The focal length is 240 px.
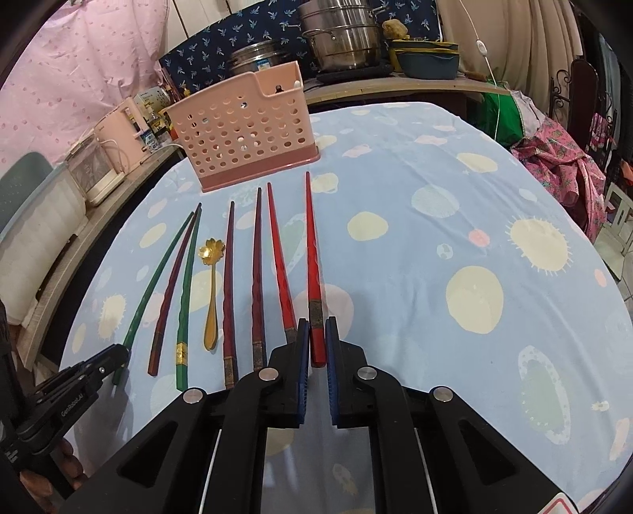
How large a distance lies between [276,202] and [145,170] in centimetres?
49.6

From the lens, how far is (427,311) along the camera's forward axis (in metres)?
0.140

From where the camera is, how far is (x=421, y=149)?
10.71 inches

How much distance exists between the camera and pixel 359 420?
61 millimetres

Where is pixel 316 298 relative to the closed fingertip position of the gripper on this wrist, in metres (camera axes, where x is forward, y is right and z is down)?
(0.030, -0.002, -0.015)

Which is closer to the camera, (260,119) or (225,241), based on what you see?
(225,241)

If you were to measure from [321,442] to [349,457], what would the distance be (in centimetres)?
1.7

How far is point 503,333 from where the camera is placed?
0.378 feet

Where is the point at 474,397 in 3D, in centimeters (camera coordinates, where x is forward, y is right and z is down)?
(9.9, 8.5, 7.2)

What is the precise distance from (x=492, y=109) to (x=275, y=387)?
1.006m

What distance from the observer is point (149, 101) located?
807mm

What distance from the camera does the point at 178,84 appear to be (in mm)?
926

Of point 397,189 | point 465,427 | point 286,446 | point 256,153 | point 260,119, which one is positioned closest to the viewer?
point 465,427

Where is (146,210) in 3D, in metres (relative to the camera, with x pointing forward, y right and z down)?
(0.371, -0.324, -0.105)

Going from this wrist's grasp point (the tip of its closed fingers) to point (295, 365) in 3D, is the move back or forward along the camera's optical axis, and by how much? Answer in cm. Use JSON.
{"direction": "back", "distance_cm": 4.7}

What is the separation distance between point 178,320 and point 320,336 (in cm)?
13.9

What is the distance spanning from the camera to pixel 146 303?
209 mm

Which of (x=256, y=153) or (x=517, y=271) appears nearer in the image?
(x=517, y=271)

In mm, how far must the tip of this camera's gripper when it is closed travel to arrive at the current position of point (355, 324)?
29

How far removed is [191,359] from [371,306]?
13.6 centimetres

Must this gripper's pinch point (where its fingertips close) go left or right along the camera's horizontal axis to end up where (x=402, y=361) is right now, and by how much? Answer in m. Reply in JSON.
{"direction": "right", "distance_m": 0.046}

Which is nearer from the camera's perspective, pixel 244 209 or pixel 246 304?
pixel 246 304

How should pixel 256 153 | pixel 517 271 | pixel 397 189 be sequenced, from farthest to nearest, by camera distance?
1. pixel 256 153
2. pixel 397 189
3. pixel 517 271

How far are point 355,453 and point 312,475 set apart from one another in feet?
0.084

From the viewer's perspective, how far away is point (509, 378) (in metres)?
0.097

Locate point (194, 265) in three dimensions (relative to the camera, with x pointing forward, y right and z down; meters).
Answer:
(0.226, -0.125, 0.000)

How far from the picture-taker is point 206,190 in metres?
0.331
